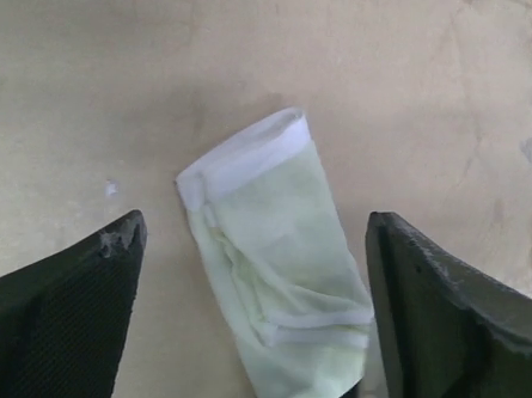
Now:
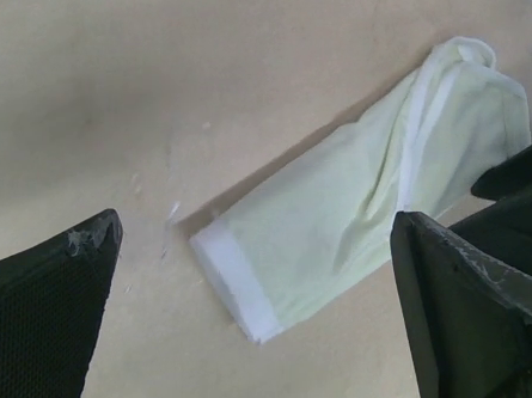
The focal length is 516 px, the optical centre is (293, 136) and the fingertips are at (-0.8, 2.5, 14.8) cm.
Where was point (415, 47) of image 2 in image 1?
[445, 102]
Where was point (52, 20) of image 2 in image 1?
out of view
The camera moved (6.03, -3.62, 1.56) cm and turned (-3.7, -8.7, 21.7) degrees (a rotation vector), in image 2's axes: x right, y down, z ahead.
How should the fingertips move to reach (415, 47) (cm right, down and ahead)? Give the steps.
In image 1: (445, 102)
Lens distortion: small
Without the rotation = (445, 102) rotated by (3.7, 8.7, -21.7) degrees = (503, -7)
Parallax in x = 503 - 415 = 88 px
Pixels from centre = 503 - 293 = 210 px
Depth = (focal length * move right - pixels from centre * move ahead) / parallax = (516 * 6.03 - 210 * 1.56) / 88 = (3111.48 - 327.6) / 88 = 2783.88 / 88 = 31.6 cm
Right of the camera = (x - centre x) * depth / focal length = (415 - 293) * 31.6 / 516 = 7.5 cm
Down from the camera = (y - centre y) * depth / focal length = (47 - 136) * 31.6 / 516 = -5.5 cm
Offset = (right, down, depth) - fingertips = (7.5, -5.5, 31.6) - (-0.8, 2.5, 14.8) = (8.3, -8.0, 16.8) cm
Between the fingers? no
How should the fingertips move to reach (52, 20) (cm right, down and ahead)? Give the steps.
In image 1: out of view, so can't triangulate
Estimated depth ~ 21.2 cm
Right of the camera = (x - centre x) * depth / focal length = (52 - 293) * 21.2 / 516 = -9.9 cm
Down from the camera = (y - centre y) * depth / focal length = (20 - 136) * 21.2 / 516 = -4.8 cm
Offset = (right, down, depth) - fingertips = (-9.9, -4.8, 21.2) - (-0.8, 2.5, 14.8) = (-9.1, -7.3, 6.4) cm
Between the fingers? no
